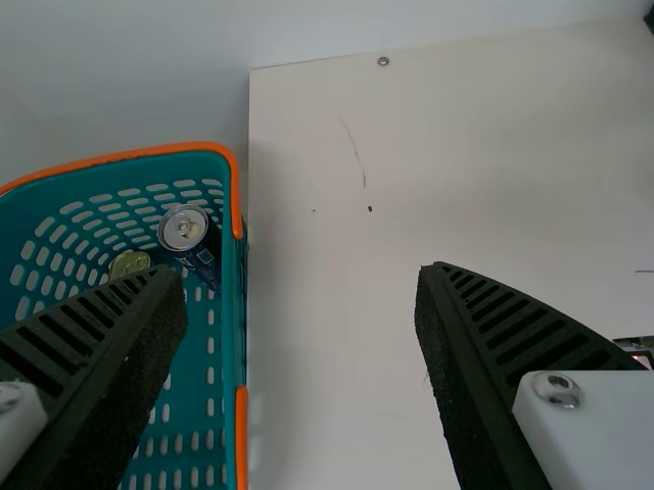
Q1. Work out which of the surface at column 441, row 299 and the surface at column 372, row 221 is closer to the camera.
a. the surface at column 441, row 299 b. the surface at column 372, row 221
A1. a. the surface at column 441, row 299

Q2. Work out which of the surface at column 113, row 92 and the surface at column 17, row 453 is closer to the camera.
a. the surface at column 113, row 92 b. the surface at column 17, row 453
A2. b. the surface at column 17, row 453

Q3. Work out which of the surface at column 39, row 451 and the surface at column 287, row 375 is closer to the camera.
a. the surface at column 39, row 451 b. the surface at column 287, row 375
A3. a. the surface at column 39, row 451

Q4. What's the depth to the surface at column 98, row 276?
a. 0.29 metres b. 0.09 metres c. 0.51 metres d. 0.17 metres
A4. c. 0.51 metres

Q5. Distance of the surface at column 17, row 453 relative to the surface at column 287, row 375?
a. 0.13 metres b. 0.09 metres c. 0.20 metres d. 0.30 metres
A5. d. 0.30 metres

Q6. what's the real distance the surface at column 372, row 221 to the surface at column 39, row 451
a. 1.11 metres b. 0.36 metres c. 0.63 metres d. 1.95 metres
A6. b. 0.36 metres

